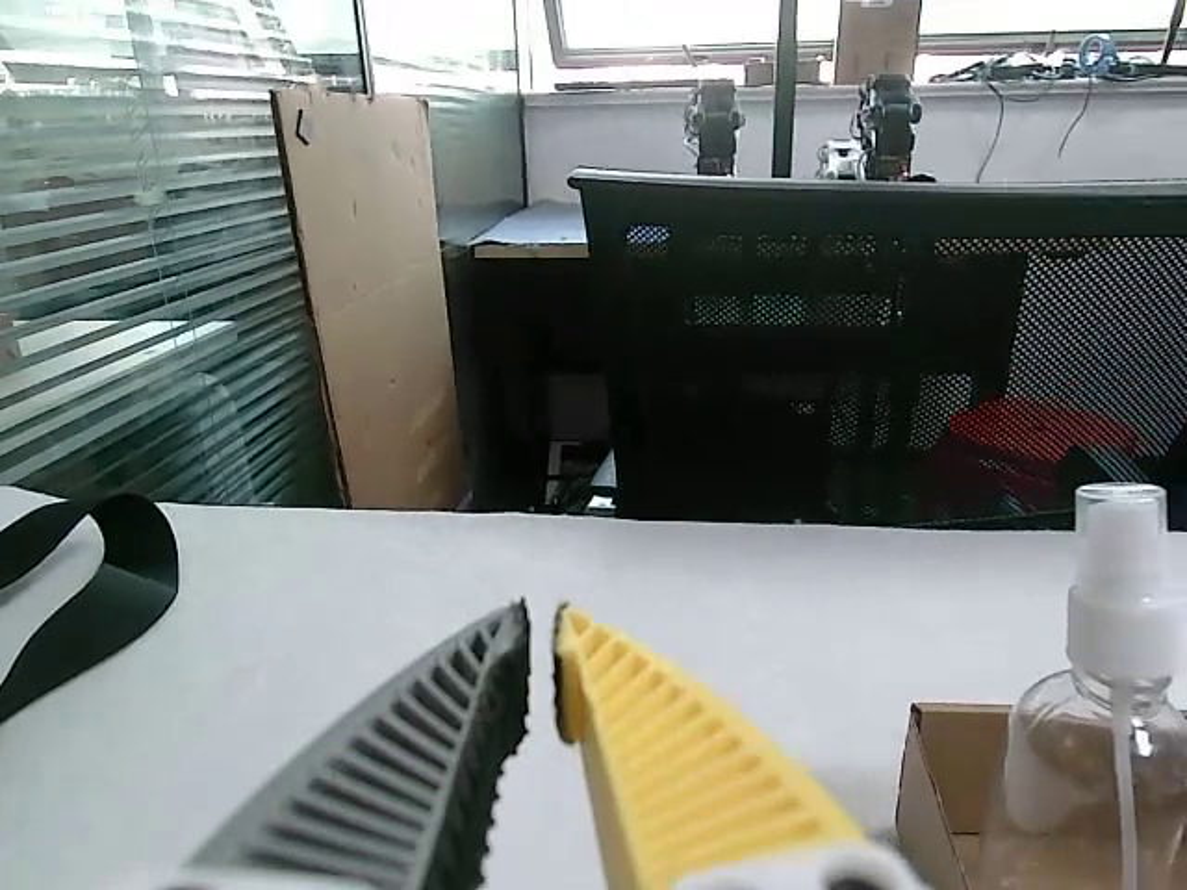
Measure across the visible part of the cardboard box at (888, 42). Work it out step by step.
Real size: about 14.2 cm
Edge pixels: (837, 42), (917, 42)
Size in pixels = 917 - 837 = 80 px
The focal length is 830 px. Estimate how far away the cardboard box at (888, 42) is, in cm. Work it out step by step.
Depth = focal length * real size / size in pixels = 830 * 14.2 / 80 = 147.3 cm
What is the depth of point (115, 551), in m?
0.44
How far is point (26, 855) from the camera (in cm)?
28.4
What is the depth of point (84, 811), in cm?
30.0
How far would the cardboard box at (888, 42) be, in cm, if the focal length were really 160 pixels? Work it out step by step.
Depth = focal length * real size / size in pixels = 160 * 14.2 / 80 = 28.4 cm
